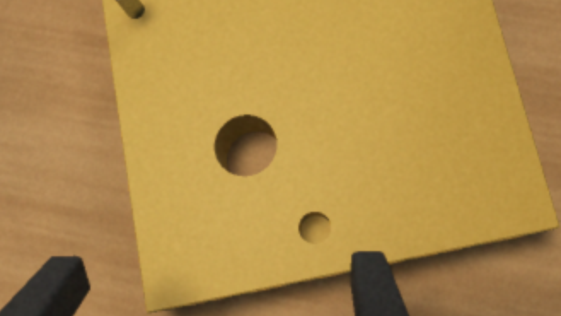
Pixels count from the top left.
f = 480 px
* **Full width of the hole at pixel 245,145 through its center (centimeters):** 1.9
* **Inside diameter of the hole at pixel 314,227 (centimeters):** 1.0
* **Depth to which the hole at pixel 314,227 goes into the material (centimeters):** 0.8
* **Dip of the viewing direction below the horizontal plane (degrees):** 73
